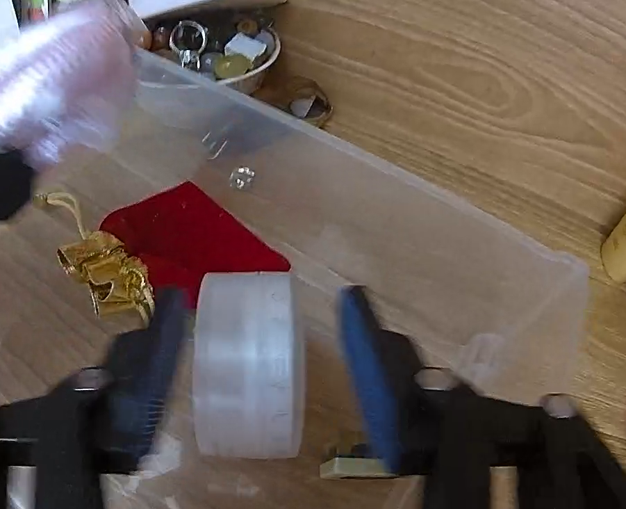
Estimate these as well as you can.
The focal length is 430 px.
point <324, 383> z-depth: 0.18 metres
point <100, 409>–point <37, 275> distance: 0.15 metres
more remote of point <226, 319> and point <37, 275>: point <37, 275>
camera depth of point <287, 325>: 0.12 metres
